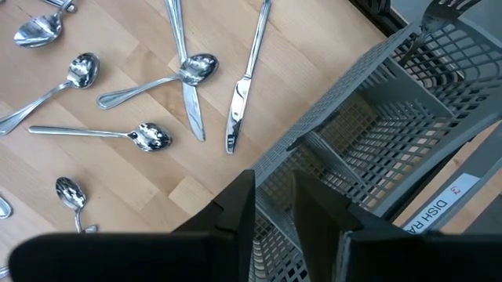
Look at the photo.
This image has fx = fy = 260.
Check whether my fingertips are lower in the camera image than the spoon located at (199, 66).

Yes.

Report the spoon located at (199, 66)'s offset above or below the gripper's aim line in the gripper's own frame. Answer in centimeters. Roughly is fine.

The gripper's vertical error to the spoon located at (199, 66), expressed in its own frame, is 3 cm up.

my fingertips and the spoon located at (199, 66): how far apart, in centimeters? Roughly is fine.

approx 26 cm

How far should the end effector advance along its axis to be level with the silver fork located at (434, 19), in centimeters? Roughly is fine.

Approx. 17 cm.

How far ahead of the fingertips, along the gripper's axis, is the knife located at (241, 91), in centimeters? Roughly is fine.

Roughly 27 cm ahead of the tips.

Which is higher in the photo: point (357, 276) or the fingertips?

In the photo, the fingertips appear higher than point (357, 276).

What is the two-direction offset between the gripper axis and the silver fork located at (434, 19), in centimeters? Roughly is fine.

You'd move 16 cm to the right and 8 cm up.

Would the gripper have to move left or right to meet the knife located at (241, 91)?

That's left.

